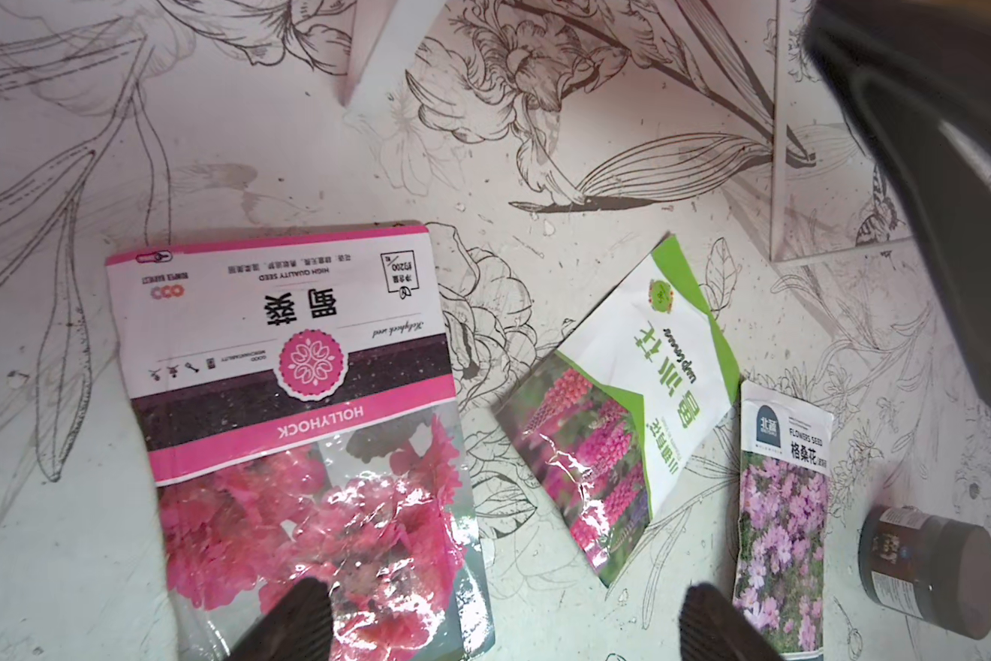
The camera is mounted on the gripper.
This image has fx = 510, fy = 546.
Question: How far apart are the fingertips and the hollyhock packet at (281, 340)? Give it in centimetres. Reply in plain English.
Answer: Distance from the fingertips to the hollyhock packet at (281, 340): 12.6 cm.

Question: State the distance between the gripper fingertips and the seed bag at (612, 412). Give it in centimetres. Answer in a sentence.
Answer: The gap between the jaw tips and the seed bag at (612, 412) is about 17.1 cm.

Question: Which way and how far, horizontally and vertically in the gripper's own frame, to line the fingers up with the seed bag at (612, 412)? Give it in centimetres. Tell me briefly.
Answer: Shift 5.2 cm right and 6.6 cm down.

